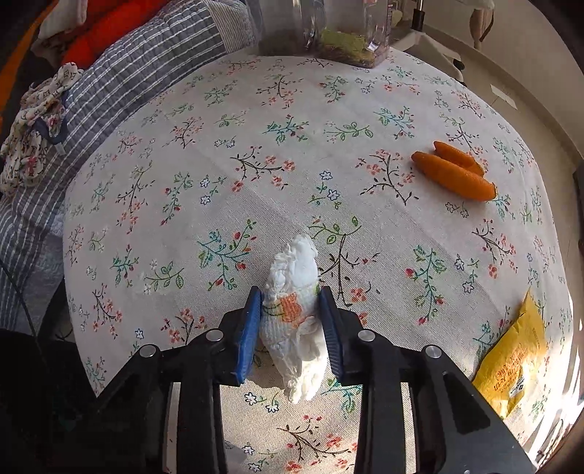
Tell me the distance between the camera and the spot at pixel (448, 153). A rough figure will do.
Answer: The spot at pixel (448, 153) sits about 6 inches away.
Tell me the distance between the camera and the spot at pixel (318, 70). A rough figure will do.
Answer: The spot at pixel (318, 70) sits about 9 inches away.
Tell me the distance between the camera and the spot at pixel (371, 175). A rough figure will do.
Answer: The spot at pixel (371, 175) sits about 6 inches away.
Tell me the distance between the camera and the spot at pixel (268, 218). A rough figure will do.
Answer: The spot at pixel (268, 218) sits about 6 inches away.
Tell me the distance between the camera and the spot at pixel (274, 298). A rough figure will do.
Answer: The spot at pixel (274, 298) sits about 4 inches away.
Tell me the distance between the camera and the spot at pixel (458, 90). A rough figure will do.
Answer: The spot at pixel (458, 90) sits about 8 inches away.
